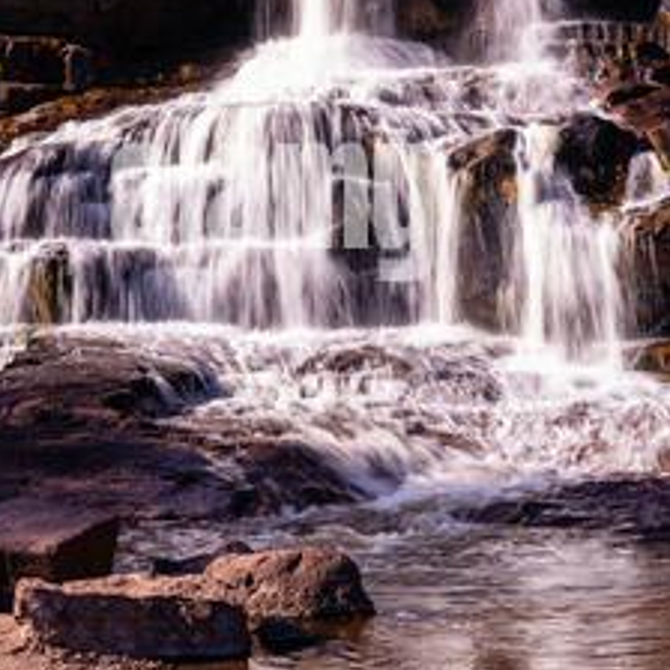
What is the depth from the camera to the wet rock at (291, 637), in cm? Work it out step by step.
Edge pixels: (252, 634), (320, 637)
Actual span across the line of sight ≈ 35.1 cm
Span in the image = √((320 − 252)² + (637 − 634)²) = 68 px
Focal length ≈ 1520 px
Distance = focal length × actual span ÷ span in the image = 1520 × 35.1 ÷ 68 = 784.6 cm
